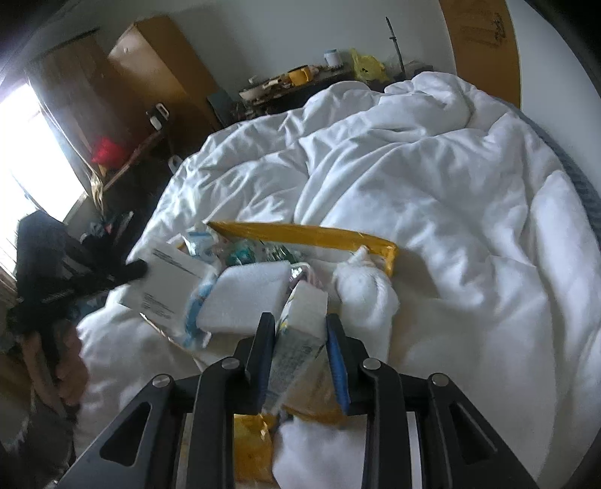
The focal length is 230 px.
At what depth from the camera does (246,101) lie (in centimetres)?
158.3

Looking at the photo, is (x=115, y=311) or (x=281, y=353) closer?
(x=281, y=353)

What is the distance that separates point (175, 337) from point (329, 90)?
0.63m

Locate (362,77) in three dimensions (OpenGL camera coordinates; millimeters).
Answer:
(468, 1300, -1226)

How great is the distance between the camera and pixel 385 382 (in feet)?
0.21

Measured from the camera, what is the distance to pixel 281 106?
156.6 centimetres

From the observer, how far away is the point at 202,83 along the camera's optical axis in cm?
155.1

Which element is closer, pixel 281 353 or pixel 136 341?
pixel 281 353

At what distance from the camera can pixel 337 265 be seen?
0.891 ft

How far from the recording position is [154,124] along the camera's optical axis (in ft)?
4.55

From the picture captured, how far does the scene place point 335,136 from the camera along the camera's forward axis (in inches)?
16.50

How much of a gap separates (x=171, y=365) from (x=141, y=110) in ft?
7.89

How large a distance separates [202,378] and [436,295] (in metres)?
0.22

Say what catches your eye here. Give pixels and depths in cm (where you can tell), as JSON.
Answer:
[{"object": "crumpled yellow bag", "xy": [370, 66], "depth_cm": 114.1}, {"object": "thin flat white packet", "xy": [165, 290], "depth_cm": 19.5}, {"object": "rolled white cloth", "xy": [364, 290], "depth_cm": 16.2}, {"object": "wooden wardrobe", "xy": [150, 67]}, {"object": "lemon-print tissue pack", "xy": [301, 331], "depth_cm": 10.3}, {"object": "yellow-rimmed cardboard box", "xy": [301, 233], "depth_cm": 28.6}]

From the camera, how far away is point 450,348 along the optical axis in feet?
0.48

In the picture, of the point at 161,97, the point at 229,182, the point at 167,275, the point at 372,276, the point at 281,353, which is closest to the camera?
the point at 281,353

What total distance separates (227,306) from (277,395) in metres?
0.09

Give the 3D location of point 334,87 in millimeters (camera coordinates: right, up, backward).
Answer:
(99, 460, -489)
